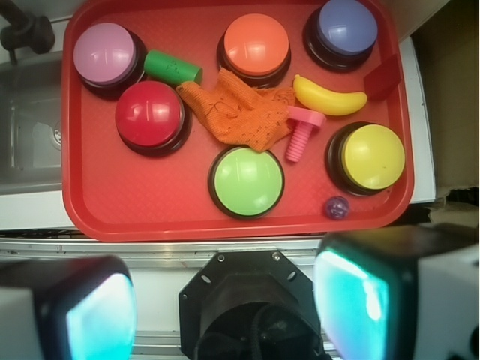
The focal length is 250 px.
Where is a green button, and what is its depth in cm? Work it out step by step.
Location: (247, 181)
Opposite edges: (209, 177), (282, 190)
Span in pixels = sqrt((282 - 209)^2 + (190 - 177)^2) = 74 px
True span ≈ 7.9 cm
Depth = focal length * true span / span in pixels = 250 * 7.9 / 74 = 26.7 cm
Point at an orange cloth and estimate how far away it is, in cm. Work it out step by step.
Location: (238, 109)
Opposite edges: (179, 93), (291, 124)
Span in pixels = sqrt((291 - 179)^2 + (124 - 93)^2) = 116 px
True span ≈ 12.8 cm
Depth = focal length * true span / span in pixels = 250 * 12.8 / 116 = 27.6 cm
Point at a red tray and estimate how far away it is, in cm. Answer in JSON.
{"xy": [150, 214], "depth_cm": 28.1}
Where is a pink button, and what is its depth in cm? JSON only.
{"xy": [105, 55], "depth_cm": 25.2}
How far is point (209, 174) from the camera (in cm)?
27.3
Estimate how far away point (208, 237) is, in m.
0.273
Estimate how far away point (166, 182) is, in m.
0.283
